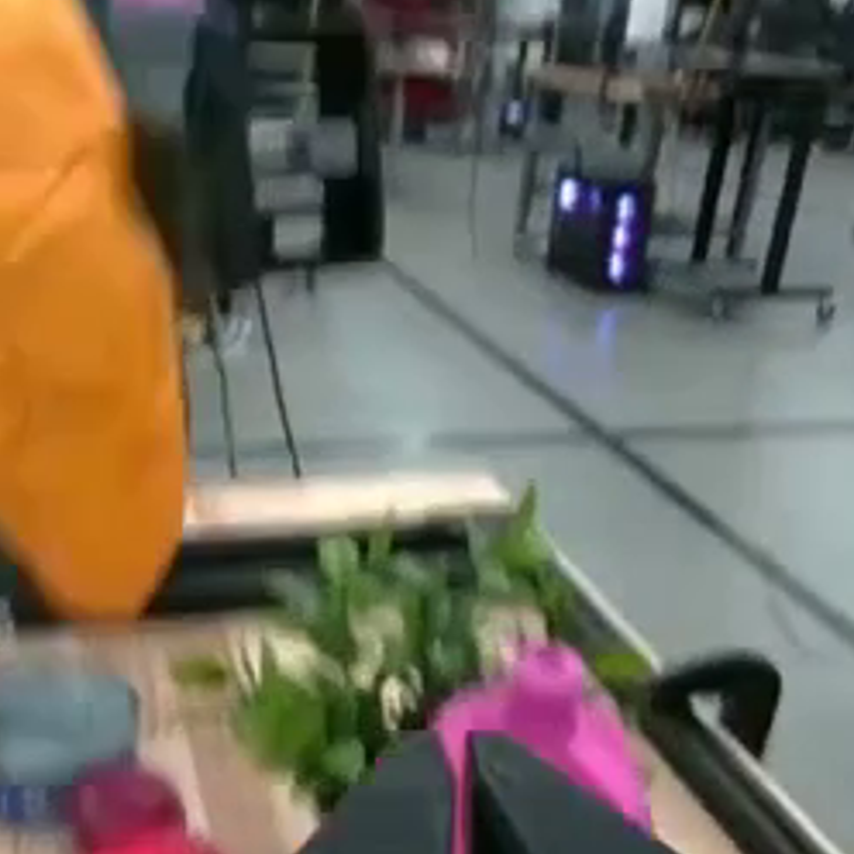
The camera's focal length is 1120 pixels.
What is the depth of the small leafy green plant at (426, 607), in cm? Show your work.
Physical size ≈ 12.2 cm
Edges: (239, 732), (540, 532)
Size in pixels = √((540 − 239)² + (732 − 532)²) = 361 px
Distance from the camera = focal length × physical size ÷ size in pixels = 1120 × 12.2 ÷ 361 = 37.9 cm
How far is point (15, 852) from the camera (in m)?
0.465
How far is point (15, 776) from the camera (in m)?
0.466
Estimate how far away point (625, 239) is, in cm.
475.8
